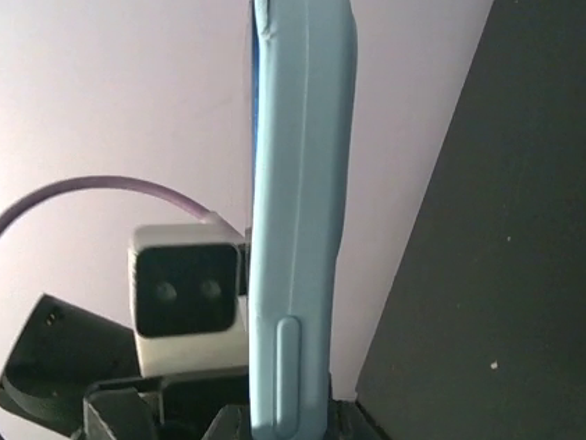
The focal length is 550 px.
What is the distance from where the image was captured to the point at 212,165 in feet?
2.28

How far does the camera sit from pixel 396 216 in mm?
745

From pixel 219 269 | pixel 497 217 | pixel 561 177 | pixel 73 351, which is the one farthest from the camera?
pixel 497 217

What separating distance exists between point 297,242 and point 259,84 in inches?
0.84

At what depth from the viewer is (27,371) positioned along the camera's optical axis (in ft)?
0.86

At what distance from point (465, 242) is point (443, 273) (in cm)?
4.2

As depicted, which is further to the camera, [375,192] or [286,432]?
[375,192]

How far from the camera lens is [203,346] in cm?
20.7

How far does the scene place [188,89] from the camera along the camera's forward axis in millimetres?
687

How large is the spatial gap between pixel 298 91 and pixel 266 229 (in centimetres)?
1.8

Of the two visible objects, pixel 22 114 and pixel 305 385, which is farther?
pixel 22 114

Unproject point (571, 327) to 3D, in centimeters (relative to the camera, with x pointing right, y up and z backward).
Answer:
(19.3, -7.5, -37.9)

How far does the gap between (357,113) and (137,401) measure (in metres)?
0.60

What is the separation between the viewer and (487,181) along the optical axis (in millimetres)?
557

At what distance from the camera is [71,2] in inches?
25.66

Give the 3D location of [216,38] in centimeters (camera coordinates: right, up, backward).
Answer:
(-9.7, 22.8, -69.3)

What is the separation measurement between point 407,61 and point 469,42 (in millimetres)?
95

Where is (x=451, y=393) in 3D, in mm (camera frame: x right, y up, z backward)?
(141, -155, -484)

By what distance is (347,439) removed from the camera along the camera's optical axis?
7.4 centimetres

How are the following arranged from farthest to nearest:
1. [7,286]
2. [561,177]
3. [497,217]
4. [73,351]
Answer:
1. [7,286]
2. [497,217]
3. [561,177]
4. [73,351]

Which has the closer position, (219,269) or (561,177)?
(219,269)

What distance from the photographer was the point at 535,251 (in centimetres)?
44.7

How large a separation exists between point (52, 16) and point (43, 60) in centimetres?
5.4
